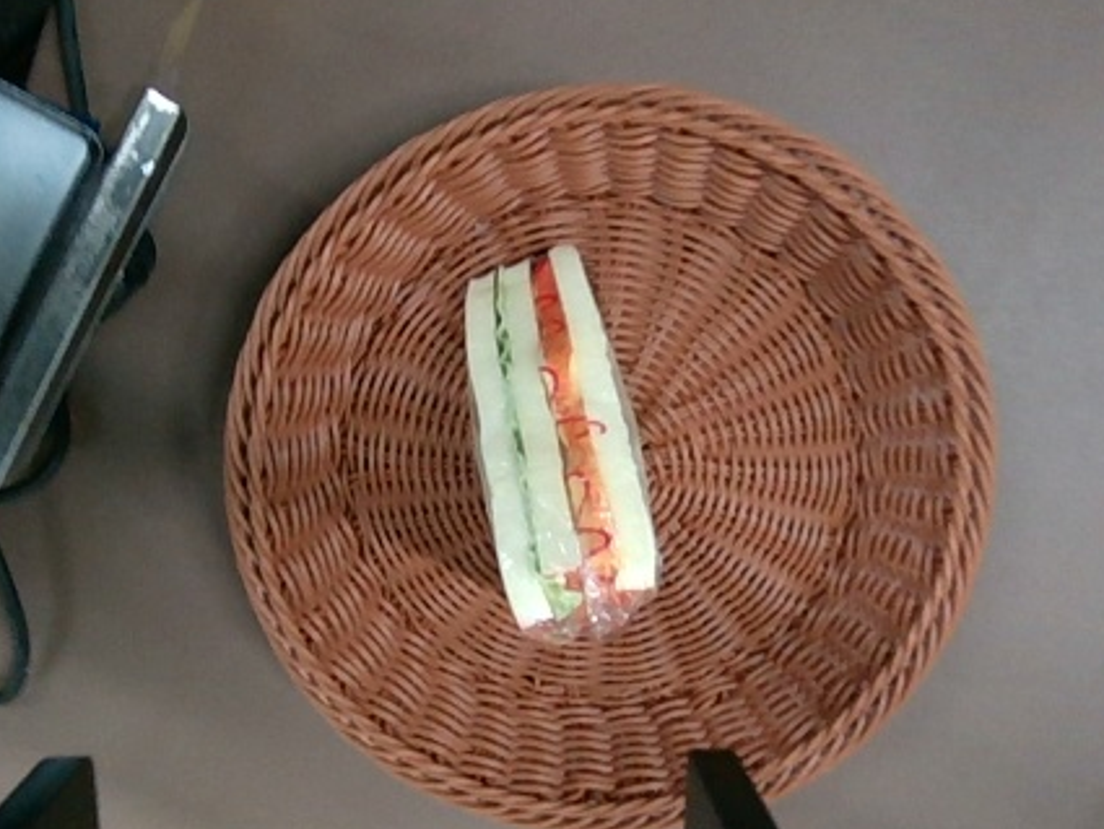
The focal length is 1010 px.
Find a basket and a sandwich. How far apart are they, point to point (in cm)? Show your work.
Basket: pixel (832, 359), depth ~ 41.4 cm
Sandwich: pixel (557, 443), depth ~ 34.3 cm
Gap in the image plane ~ 12.0 cm
Depth gap = 41.4 - 34.3 = 7.1 cm
Distance = sqrt(gap in the image plane**2 + depth gap**2) = sqrt(12.0**2 + 7.1**2) = 13.9 cm
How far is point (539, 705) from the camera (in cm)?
44.0
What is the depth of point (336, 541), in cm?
42.6
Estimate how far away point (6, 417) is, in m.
0.351
